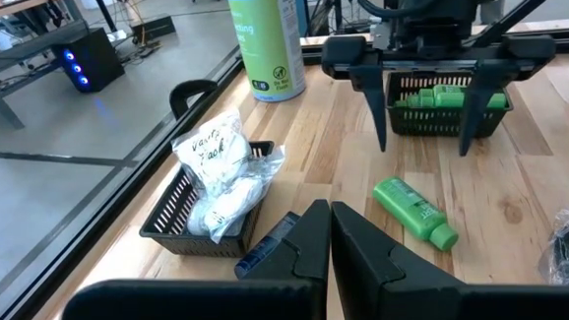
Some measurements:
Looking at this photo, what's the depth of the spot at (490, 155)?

39.9 centimetres

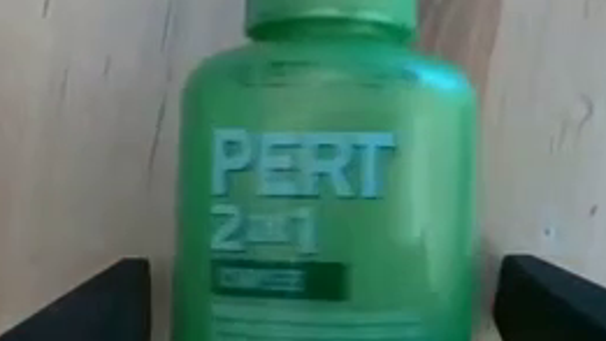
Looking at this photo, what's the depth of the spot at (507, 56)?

11.1 centimetres

